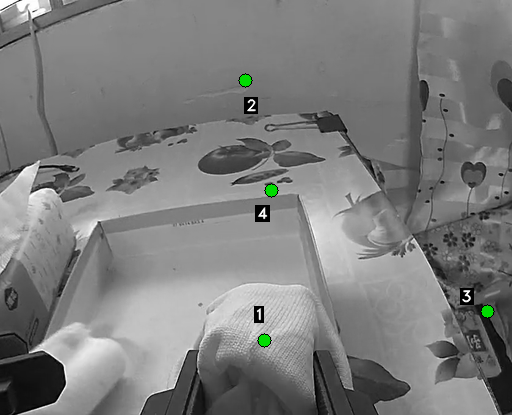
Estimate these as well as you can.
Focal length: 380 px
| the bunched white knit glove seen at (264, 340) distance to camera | 3.9 inches |
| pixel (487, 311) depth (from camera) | 21.0 inches |
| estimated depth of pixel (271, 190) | 13.2 inches |
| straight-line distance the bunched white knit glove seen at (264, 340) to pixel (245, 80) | 20.3 inches |
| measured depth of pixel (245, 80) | 22.0 inches |
